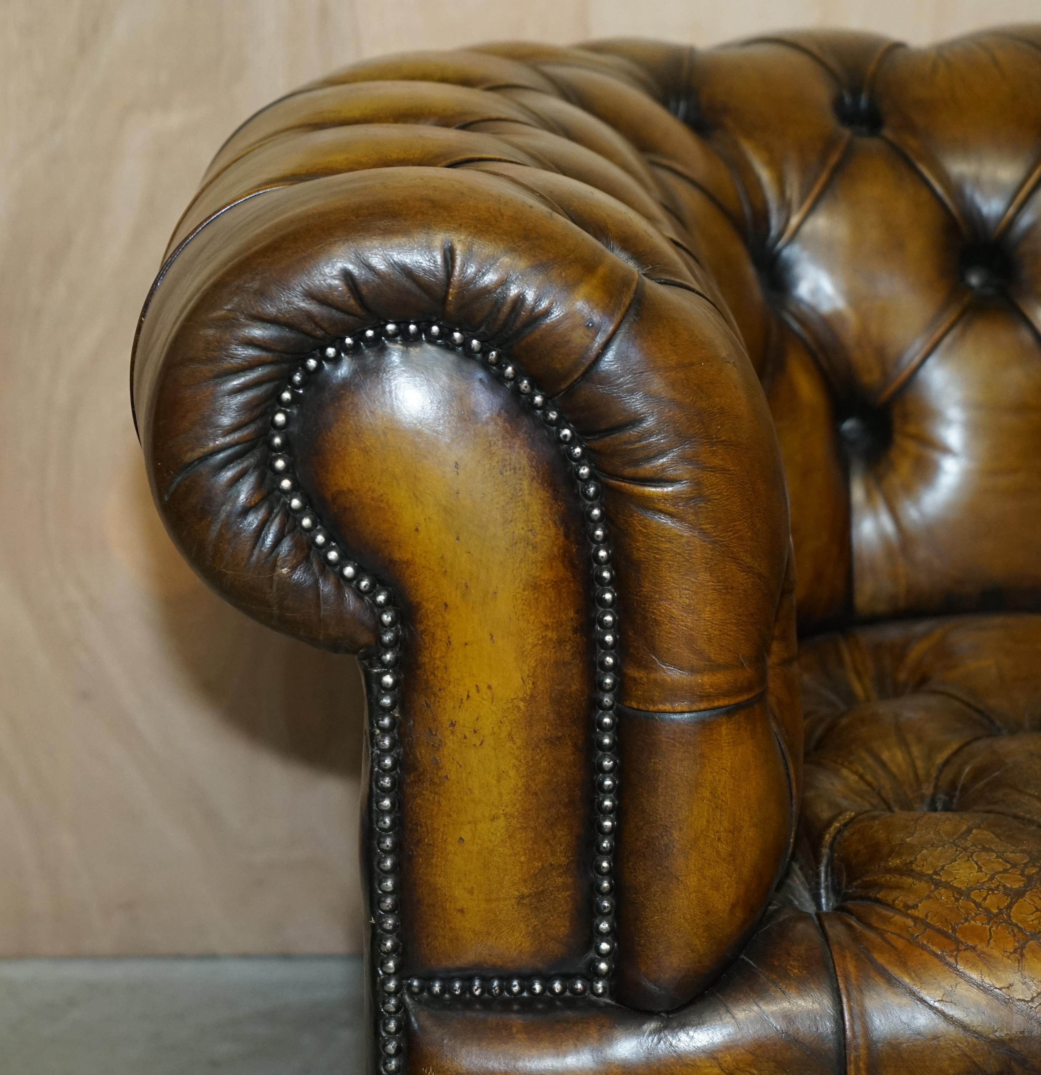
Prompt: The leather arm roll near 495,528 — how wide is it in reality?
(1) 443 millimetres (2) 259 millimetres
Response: (2)

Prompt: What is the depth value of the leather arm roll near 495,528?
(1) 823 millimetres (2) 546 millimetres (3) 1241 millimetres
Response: (1)

